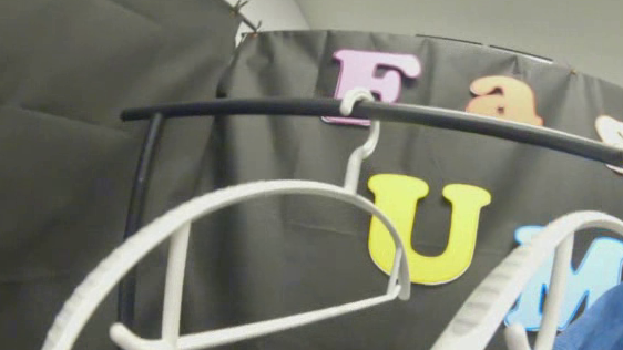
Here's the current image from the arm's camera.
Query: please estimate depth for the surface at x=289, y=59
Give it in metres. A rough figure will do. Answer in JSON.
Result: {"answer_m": 1.21}
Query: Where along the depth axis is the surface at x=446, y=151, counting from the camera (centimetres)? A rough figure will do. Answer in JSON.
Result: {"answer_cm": 101}
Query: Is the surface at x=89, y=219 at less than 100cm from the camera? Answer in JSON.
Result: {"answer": true}
